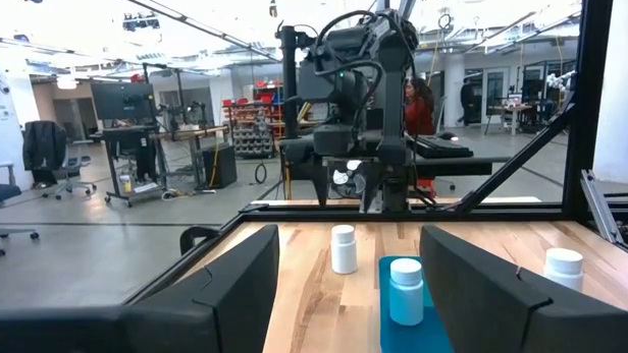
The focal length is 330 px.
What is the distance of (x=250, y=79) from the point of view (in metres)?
4.98

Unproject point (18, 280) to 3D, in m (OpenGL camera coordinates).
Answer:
(-1.954, -0.690, -2.198)

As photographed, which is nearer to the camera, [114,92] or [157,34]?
[114,92]

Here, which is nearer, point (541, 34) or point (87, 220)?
point (87, 220)

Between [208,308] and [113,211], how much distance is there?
4.02 m

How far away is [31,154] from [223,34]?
2722 millimetres

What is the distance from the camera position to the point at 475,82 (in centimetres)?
429.2

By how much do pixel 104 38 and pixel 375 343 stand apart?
563.2 cm

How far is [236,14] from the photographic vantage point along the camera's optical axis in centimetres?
457.9

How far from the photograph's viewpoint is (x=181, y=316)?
0.162 ft

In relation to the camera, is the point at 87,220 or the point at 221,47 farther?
the point at 221,47

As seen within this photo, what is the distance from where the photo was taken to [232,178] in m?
4.16

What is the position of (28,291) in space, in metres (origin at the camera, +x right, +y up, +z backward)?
(-1.765, -0.712, -2.046)

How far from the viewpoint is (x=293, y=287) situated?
0.47 meters

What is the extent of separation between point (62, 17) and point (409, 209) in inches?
221.40

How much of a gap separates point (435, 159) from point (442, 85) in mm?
3684

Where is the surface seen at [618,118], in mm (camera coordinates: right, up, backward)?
(3127, 597, -3299)

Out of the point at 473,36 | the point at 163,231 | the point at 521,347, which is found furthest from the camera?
the point at 473,36

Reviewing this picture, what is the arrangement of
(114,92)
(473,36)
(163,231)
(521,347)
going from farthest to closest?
(473,36) > (114,92) > (163,231) > (521,347)

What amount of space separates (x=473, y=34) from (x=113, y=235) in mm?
4592

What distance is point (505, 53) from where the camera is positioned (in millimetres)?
4233

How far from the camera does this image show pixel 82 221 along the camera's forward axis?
323.0 cm

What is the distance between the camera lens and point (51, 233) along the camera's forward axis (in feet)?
9.79
